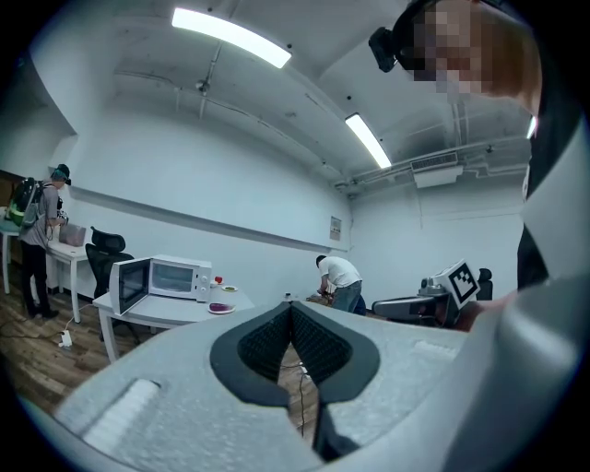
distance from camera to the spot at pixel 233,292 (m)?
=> 1.2
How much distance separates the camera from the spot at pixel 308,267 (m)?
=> 2.9
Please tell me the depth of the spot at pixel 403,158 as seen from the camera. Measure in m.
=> 2.2
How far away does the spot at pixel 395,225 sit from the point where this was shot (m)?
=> 2.7
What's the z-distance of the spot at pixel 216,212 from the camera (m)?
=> 1.8
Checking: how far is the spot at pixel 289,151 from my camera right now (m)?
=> 2.5
